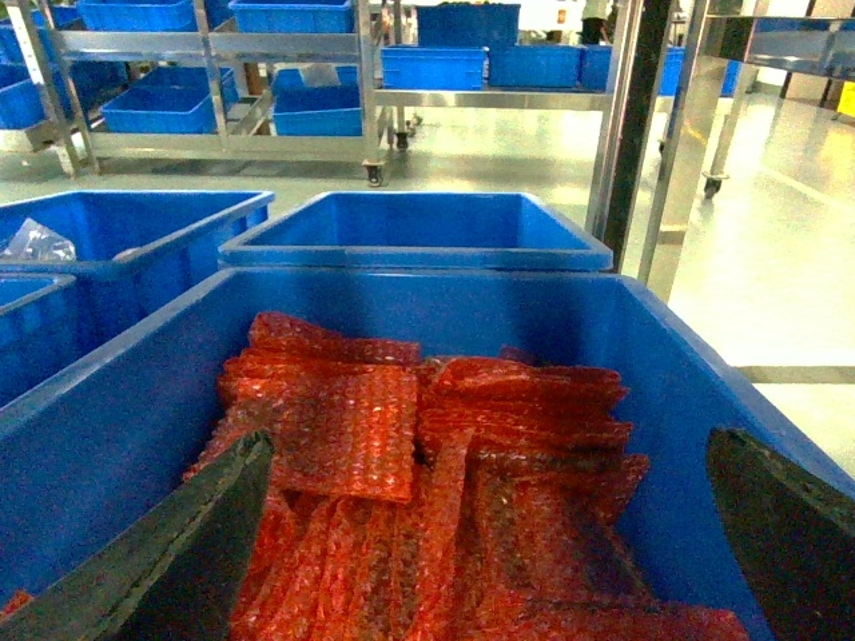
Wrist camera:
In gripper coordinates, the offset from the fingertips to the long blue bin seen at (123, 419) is 18.5 cm left, 11.9 cm down and 15.1 cm forward.
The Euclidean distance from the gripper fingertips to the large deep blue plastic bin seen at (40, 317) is 43.3 cm.
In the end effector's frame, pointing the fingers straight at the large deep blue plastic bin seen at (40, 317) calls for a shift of 31.4 cm left and 12.2 cm down.
